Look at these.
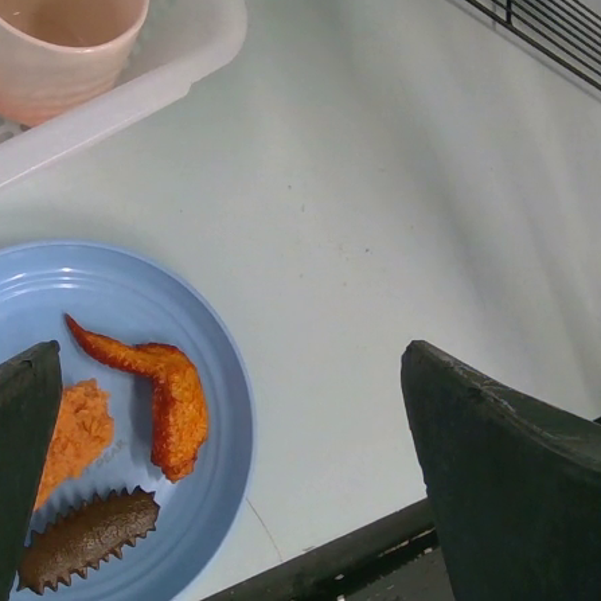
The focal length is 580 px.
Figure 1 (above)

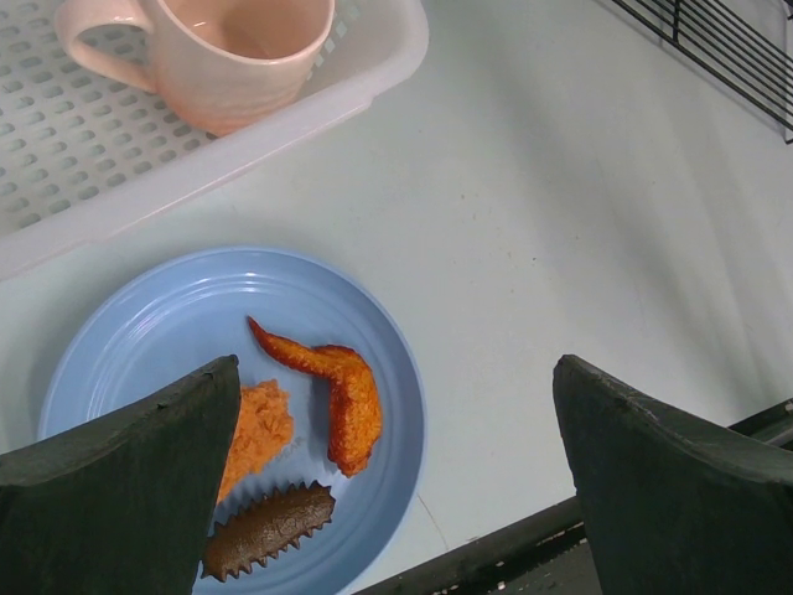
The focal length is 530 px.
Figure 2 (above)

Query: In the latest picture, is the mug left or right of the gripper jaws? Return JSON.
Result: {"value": "left"}
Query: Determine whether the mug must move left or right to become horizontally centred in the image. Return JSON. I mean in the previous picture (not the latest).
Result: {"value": "right"}
